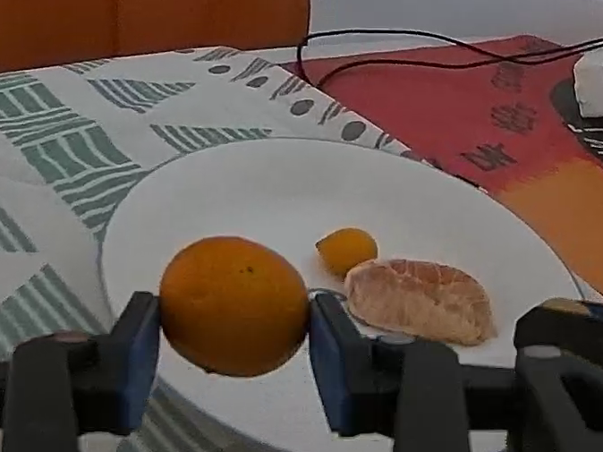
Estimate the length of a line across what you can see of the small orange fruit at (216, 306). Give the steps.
Real size ≈ 3.2 cm
Edges: (160, 306), (307, 306)
Size in the image = 307 - 160 = 147 px
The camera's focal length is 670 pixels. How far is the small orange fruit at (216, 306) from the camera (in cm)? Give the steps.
Depth = focal length × real size / size in the image = 670 × 3.2 / 147 = 14.6 cm
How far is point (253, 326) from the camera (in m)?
0.136
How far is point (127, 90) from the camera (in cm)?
46.4
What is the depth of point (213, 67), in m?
0.523
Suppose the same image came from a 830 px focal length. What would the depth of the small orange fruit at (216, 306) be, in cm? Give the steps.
Depth = focal length × real size / size in the image = 830 × 3.2 / 147 = 18.1 cm
